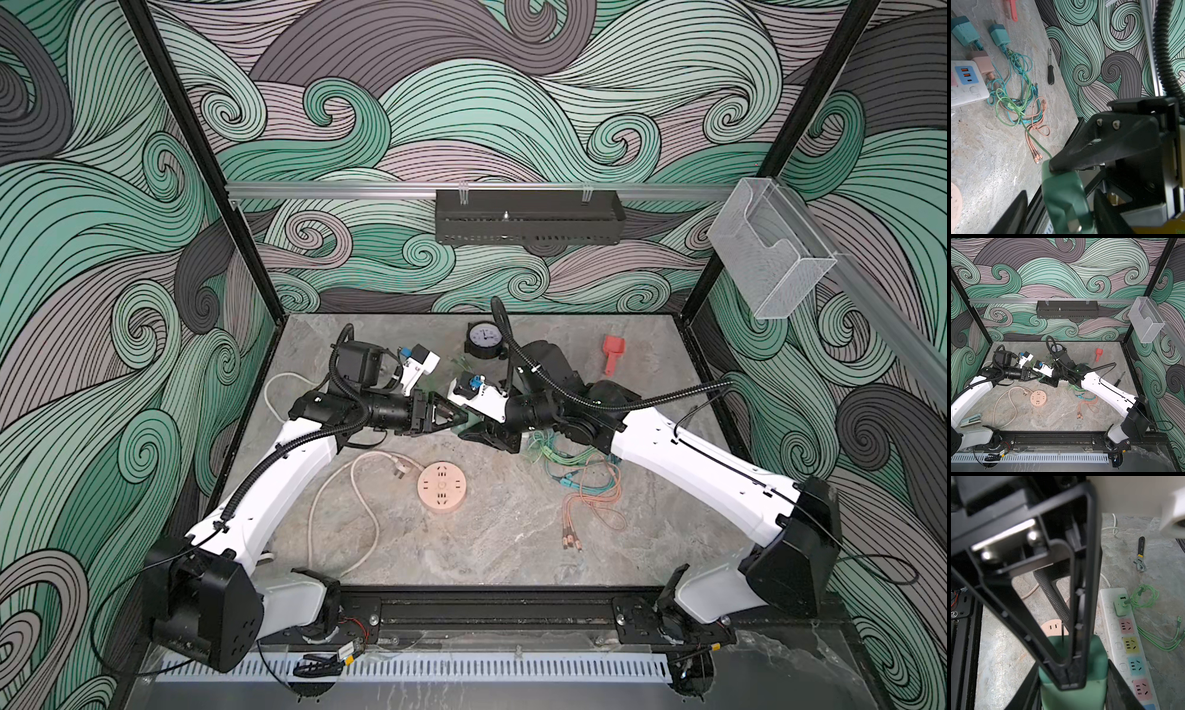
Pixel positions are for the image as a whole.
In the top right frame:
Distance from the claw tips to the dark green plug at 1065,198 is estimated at 0.015 meters.
